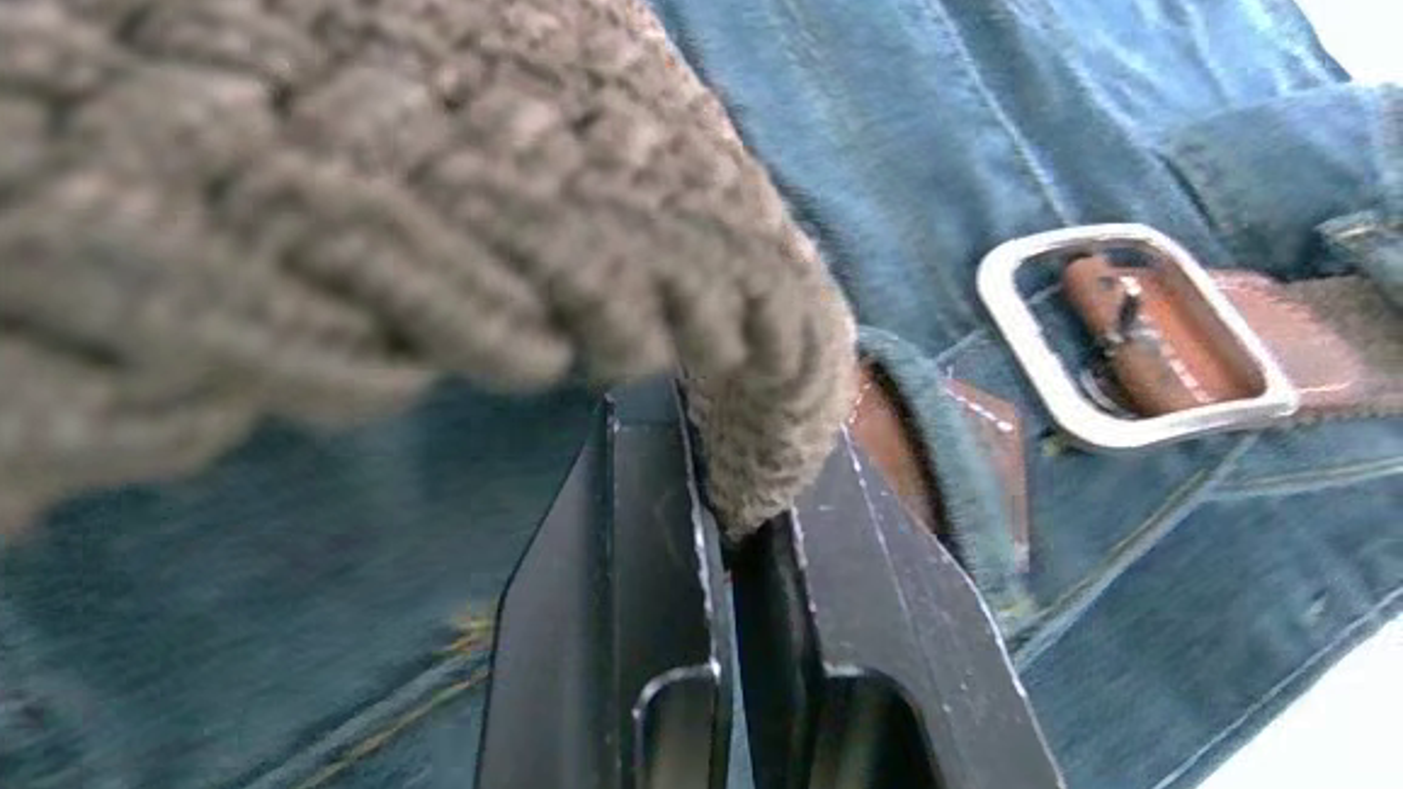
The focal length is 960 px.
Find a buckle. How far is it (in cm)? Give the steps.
Position in the image: (1093, 426)
Edges: (1059, 232), (1195, 436)
Size in the image = sqrt((1195 - 1059)**2 + (436 - 232)**2) = 245 px
Physical size ~ 4.4 cm
Distance from the camera = focal length * physical size / size in the image = 960 * 4.4 / 245 = 17.2 cm
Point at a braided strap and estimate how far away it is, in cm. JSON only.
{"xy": [246, 122], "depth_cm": 4.6}
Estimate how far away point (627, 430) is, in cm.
7.7
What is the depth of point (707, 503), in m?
0.072
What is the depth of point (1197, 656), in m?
0.158
